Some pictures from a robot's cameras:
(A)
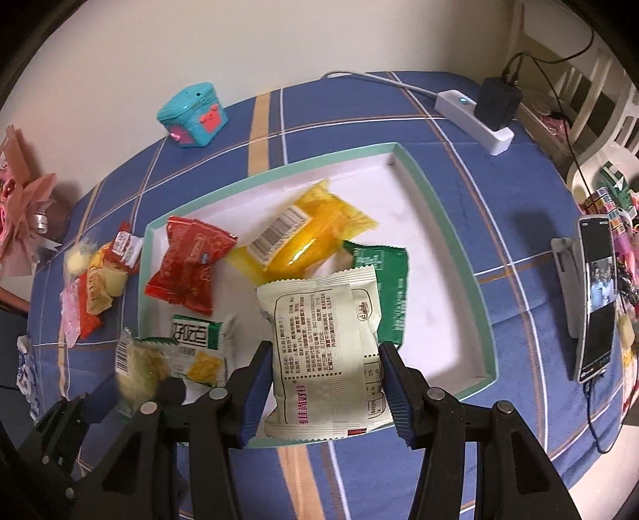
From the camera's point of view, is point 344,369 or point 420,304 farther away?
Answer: Point 420,304
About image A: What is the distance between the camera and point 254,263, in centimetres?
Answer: Roughly 17.7 centimetres
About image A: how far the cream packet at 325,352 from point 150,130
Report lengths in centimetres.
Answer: Roughly 53.3 centimetres
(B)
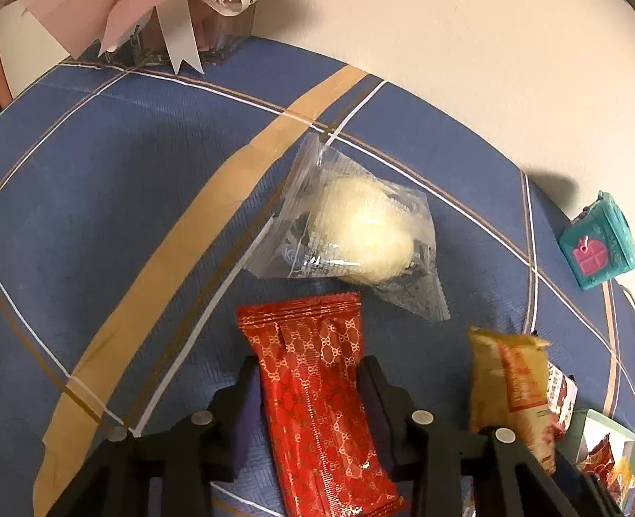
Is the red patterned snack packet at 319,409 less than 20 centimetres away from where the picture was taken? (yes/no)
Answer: Yes
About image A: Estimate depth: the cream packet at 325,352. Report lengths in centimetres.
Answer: Roughly 10.9 centimetres
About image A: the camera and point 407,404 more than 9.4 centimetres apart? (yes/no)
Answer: No
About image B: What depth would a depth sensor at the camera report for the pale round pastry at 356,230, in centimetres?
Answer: Roughly 12.2 centimetres
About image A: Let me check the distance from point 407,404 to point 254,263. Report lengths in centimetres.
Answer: Roughly 14.2 centimetres
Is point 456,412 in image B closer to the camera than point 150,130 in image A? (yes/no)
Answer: Yes
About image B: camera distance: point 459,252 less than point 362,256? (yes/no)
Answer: No
